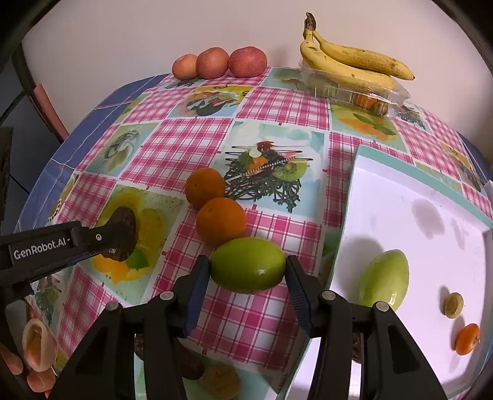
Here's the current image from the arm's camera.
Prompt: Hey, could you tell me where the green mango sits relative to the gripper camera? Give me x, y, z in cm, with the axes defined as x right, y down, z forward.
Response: (0.2, 3.1, 10.3)

